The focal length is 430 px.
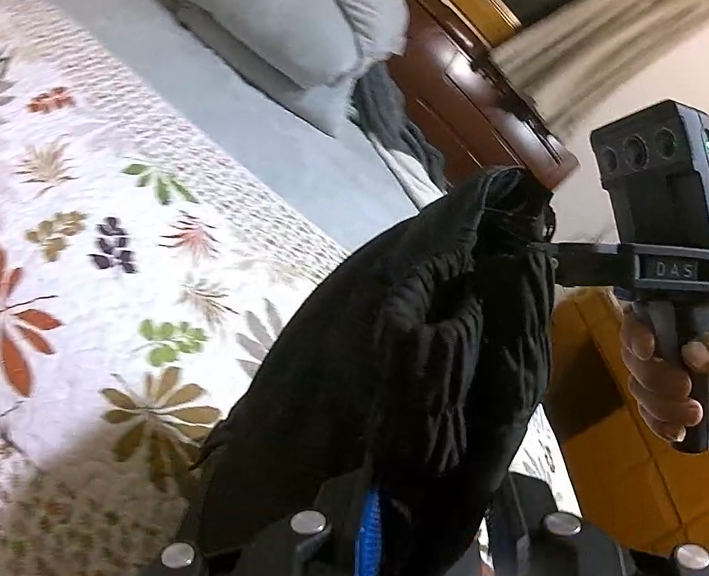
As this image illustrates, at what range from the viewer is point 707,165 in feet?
0.551

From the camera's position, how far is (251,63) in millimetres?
1054

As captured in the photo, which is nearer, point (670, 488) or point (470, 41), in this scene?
point (670, 488)

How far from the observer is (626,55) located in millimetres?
1590

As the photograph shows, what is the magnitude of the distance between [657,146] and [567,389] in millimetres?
2396

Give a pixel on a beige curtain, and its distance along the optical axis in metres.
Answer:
[602, 38], 1.508 metres

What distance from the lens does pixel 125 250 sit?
0.456 m

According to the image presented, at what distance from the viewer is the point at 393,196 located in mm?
1315

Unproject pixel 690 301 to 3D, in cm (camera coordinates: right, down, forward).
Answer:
(19.2, 0.2, 19.6)

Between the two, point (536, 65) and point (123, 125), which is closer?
point (123, 125)

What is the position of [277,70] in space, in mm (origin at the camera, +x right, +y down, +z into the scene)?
(-233, -597, 1074)

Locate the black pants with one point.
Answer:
(419, 355)

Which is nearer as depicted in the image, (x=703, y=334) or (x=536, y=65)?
(x=703, y=334)

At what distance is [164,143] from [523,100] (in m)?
1.724

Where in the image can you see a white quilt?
[46, 228]

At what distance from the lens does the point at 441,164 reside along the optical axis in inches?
62.61

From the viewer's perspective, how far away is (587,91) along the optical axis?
68.28 inches

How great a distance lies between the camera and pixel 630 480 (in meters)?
1.493

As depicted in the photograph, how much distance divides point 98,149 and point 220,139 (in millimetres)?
306

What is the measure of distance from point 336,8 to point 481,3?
3.681 feet

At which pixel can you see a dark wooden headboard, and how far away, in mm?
(475,101), 1857 mm
